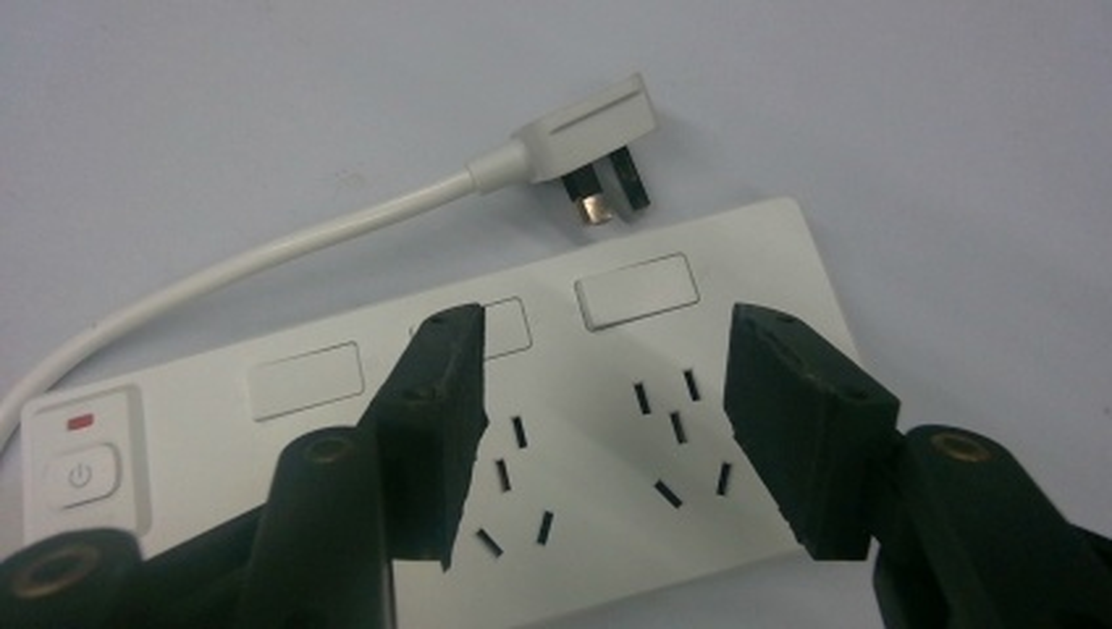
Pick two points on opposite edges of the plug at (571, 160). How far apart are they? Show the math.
Actual span ≈ 3.3 cm
Opposite edges: (550, 113), (598, 220)
Span in pixels = √((598 − 550)² + (220 − 113)²) = 117 px
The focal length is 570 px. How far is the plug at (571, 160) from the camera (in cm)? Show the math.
Depth = focal length × actual span ÷ span in pixels = 570 × 3.3 ÷ 117 = 16.1 cm
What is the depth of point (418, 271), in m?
0.178
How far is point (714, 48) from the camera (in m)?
0.190
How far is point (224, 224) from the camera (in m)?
0.187
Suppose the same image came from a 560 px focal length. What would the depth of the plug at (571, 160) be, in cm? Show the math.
Depth = focal length × actual span ÷ span in pixels = 560 × 3.3 ÷ 117 = 15.8 cm
